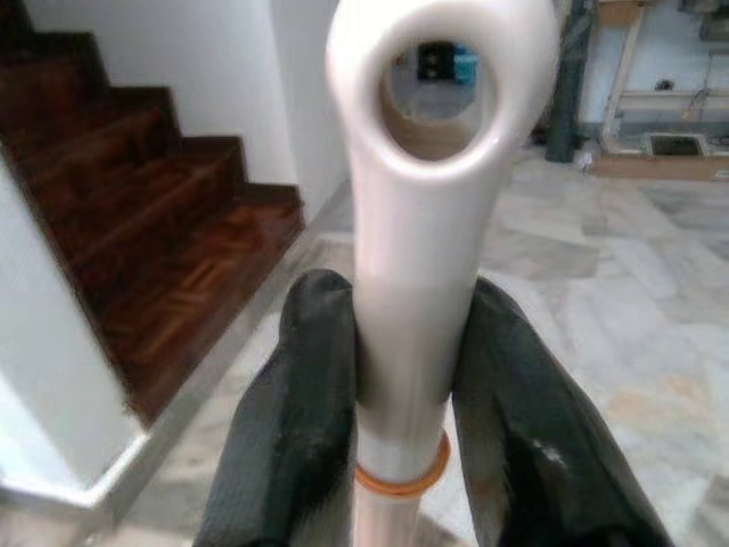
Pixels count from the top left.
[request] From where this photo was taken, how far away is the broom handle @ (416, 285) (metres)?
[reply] 0.07 metres
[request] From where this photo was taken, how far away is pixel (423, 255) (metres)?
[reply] 0.07 metres
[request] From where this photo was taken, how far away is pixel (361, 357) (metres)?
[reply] 0.08 metres
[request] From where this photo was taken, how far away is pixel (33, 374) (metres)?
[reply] 0.63 metres
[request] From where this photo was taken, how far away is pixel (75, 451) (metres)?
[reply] 0.72 metres
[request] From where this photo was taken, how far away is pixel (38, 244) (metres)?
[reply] 0.62 metres
